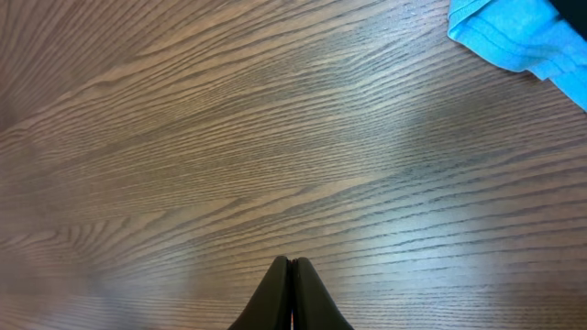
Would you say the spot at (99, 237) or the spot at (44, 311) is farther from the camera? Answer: spot at (44, 311)
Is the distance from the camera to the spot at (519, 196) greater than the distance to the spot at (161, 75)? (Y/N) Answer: N
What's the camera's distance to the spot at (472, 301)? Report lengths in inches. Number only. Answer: 9.2
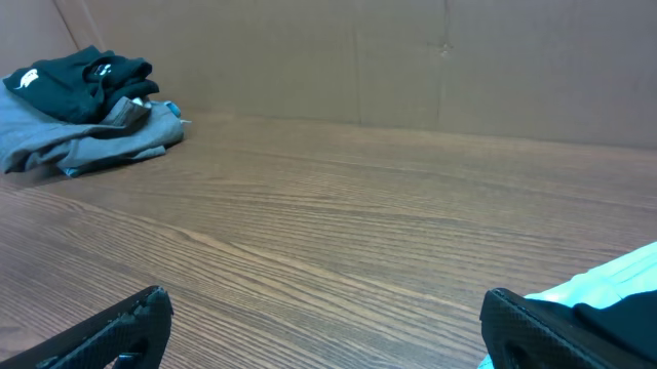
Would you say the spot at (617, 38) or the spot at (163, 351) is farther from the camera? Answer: spot at (617, 38)
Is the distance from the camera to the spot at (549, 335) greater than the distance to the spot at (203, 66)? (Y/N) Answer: N
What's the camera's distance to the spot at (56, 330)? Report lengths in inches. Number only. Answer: 11.8
